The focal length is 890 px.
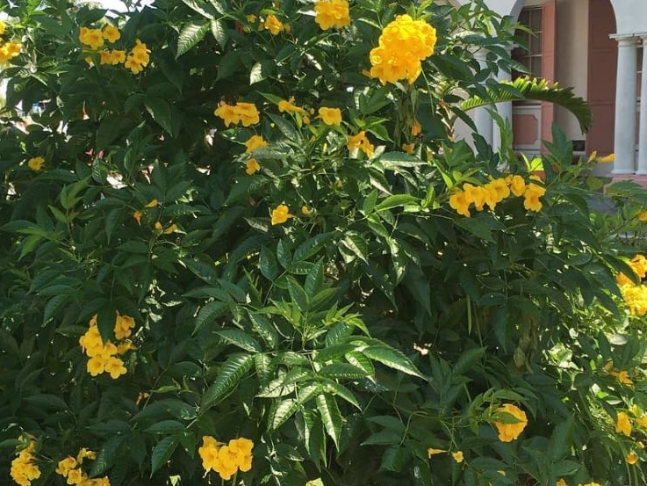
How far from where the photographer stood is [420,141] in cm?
209

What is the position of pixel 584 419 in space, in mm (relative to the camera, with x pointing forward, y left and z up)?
(2000, -579, -393)

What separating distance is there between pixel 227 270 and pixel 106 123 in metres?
0.61

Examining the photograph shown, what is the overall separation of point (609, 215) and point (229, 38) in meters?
0.98

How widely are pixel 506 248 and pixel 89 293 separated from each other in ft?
2.81

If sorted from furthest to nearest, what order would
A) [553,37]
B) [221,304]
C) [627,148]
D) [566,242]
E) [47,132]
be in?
[553,37], [627,148], [47,132], [566,242], [221,304]

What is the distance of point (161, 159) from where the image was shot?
208 centimetres

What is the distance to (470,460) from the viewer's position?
1.71m

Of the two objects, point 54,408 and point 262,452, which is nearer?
point 262,452

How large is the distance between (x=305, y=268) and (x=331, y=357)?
25cm

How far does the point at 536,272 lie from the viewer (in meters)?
1.88

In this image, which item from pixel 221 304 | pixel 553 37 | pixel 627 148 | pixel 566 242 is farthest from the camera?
pixel 553 37

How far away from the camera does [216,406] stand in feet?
5.35

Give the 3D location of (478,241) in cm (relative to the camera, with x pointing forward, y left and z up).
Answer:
(194, -34, 0)

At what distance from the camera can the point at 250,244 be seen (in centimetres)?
179

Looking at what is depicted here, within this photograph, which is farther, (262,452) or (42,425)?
(42,425)

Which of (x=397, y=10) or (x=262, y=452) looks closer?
(x=262, y=452)

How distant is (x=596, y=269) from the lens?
1864 mm

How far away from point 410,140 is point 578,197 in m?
0.41

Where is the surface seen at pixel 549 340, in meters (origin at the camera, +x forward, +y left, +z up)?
(2.01, -0.51, -0.22)

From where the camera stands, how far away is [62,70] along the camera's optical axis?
211 centimetres

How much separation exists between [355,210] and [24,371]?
88 centimetres

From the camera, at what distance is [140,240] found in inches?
69.4
